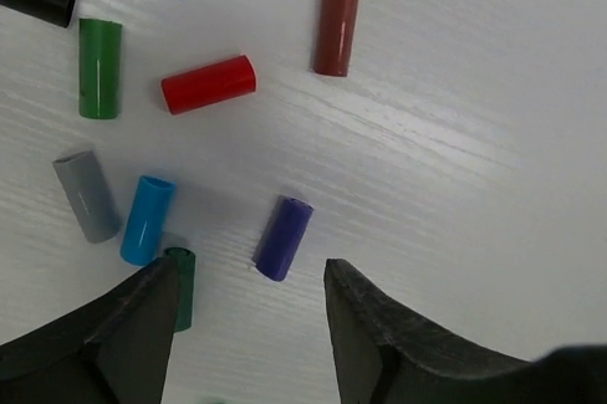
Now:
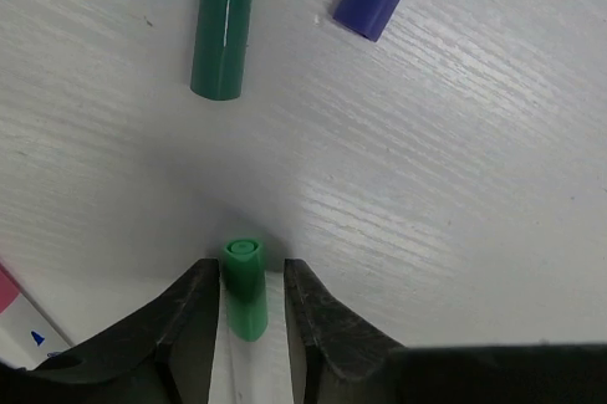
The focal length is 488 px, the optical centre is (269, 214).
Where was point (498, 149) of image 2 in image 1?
hidden
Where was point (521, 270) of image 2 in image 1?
hidden
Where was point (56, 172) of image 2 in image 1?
hidden
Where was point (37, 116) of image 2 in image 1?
hidden
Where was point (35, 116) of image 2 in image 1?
hidden
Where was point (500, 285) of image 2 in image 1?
out of view
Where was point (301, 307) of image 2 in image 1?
on the gripper
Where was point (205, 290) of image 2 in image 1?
on the gripper
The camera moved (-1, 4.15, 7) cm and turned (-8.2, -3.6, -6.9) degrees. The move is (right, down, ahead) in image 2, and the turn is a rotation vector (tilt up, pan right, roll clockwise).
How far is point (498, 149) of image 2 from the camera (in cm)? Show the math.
In image 1: hidden, so can't triangulate
Depth ~ 14.2 cm
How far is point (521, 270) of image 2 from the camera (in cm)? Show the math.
In image 1: hidden, so can't triangulate
Depth ~ 16.4 cm
